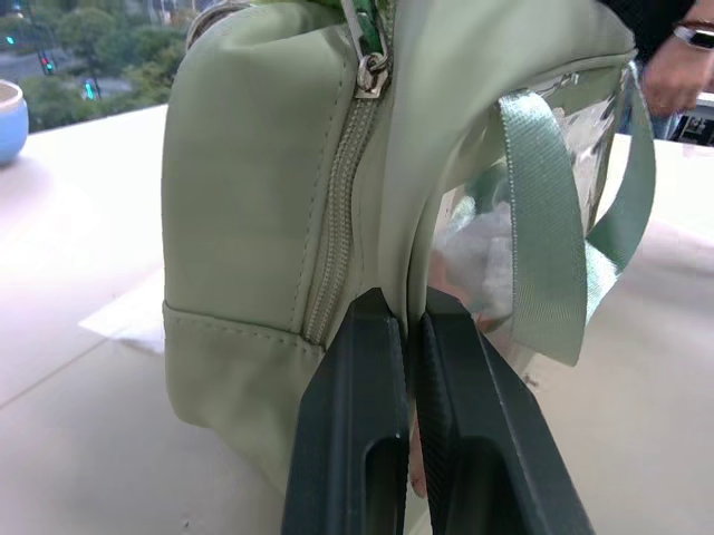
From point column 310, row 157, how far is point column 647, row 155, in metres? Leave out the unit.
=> 0.139
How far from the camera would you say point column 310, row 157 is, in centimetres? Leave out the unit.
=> 10.7
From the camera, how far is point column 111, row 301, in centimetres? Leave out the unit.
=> 26.3
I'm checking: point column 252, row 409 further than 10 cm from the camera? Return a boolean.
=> True
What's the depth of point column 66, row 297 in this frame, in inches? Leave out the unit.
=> 10.4
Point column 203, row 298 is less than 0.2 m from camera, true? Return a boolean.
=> True
